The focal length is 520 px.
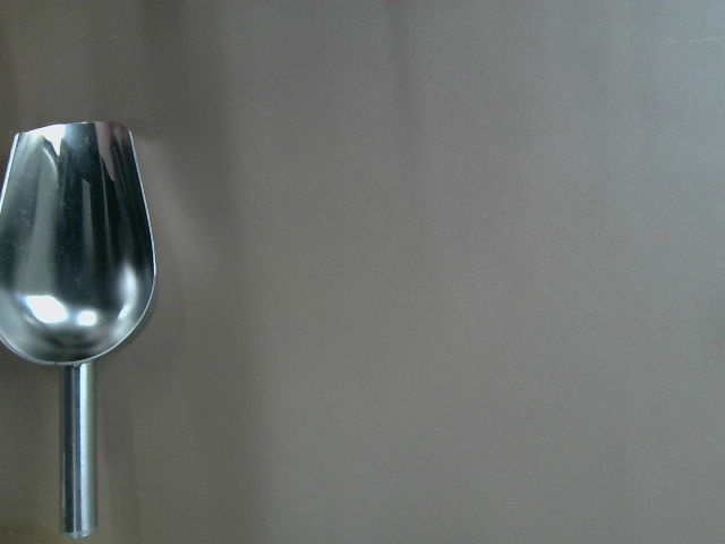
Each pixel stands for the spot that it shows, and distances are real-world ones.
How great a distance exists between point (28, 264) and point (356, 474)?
0.240 m

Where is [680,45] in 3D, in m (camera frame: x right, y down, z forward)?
(0.204, -0.145, 0.337)

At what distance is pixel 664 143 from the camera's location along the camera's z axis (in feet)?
1.115

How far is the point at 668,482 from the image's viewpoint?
35.3 cm

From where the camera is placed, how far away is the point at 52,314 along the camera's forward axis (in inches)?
12.06

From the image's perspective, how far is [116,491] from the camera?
0.344 meters

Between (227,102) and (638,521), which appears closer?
(227,102)

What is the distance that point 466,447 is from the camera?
34.8 cm

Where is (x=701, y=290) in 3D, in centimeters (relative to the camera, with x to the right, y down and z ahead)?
(22.4, 1.3, 34.6)

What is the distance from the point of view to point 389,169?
0.337m

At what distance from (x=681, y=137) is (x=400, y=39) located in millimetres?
193

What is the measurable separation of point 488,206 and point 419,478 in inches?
7.30

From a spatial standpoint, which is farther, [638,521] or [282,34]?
[638,521]

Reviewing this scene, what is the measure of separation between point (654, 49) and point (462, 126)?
0.133 metres

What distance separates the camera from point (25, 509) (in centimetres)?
34.3

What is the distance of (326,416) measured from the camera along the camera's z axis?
1.132 ft

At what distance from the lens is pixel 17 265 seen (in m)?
0.304

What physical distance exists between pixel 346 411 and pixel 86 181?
0.711 ft

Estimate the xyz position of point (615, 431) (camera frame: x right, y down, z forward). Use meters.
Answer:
(0.168, 0.108, 0.350)

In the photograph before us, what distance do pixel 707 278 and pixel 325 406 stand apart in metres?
0.266

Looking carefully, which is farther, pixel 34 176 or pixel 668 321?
pixel 668 321
